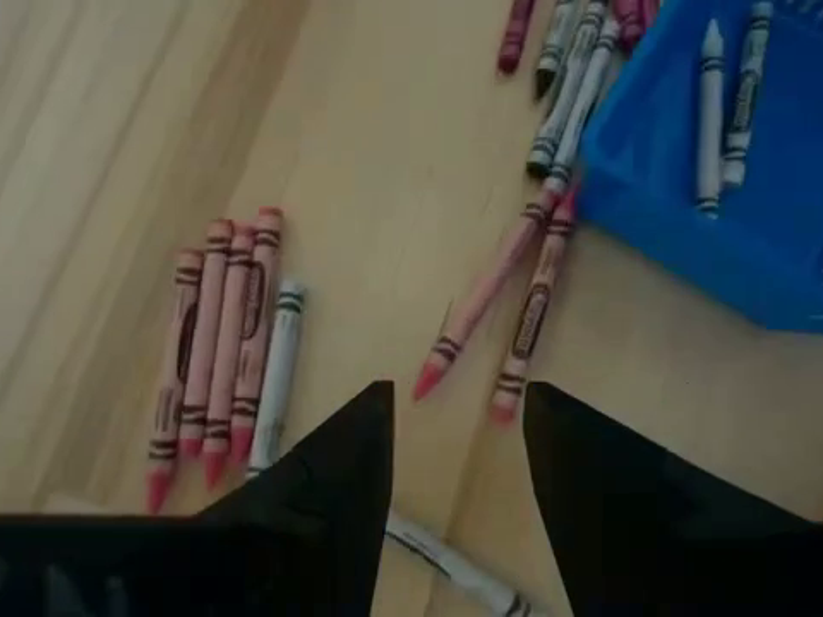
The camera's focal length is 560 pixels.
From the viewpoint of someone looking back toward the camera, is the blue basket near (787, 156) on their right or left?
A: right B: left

B

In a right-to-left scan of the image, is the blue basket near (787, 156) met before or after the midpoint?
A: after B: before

B

